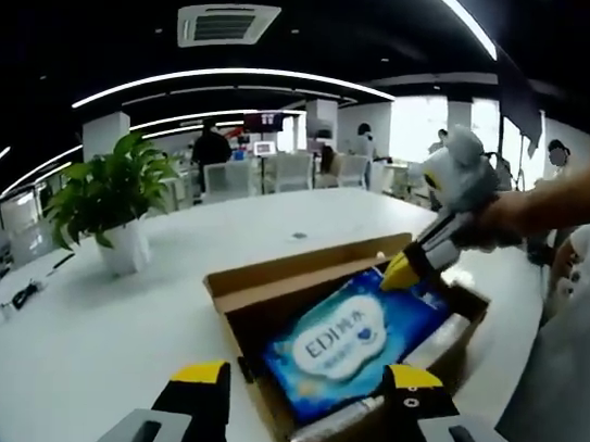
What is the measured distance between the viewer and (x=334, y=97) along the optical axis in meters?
5.428

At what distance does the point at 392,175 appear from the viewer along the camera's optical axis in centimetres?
436.5

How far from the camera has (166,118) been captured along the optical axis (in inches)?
206.32

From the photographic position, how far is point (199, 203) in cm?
279.3

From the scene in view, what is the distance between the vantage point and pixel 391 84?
3957 millimetres

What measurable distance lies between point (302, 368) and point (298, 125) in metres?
6.580

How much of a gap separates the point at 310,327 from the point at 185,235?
603 mm

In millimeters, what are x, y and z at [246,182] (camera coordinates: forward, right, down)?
(2159, -467, -372)

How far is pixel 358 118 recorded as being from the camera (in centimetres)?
569.7

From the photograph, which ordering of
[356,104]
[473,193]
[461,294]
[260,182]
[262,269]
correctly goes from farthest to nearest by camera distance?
1. [356,104]
2. [260,182]
3. [262,269]
4. [461,294]
5. [473,193]

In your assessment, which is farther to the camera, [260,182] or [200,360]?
[260,182]

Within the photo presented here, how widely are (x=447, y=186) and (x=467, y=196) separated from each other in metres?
0.024

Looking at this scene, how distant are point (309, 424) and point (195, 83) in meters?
5.449

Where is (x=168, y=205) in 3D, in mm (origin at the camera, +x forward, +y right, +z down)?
(2786, -1703, -263)

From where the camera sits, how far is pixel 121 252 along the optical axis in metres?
0.435

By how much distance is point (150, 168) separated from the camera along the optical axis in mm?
496

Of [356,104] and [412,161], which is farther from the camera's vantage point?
[356,104]
